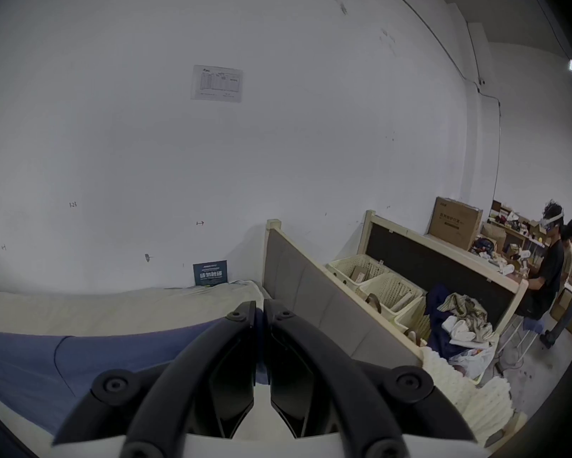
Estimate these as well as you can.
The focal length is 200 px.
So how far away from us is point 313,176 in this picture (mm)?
Around 1080mm.
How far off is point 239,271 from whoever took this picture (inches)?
Roughly 41.8in from the viewpoint.
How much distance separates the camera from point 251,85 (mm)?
Approximately 743mm.
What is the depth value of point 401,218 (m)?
That's 1.737m.
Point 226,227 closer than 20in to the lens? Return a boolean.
false
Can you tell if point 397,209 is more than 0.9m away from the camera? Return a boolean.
true
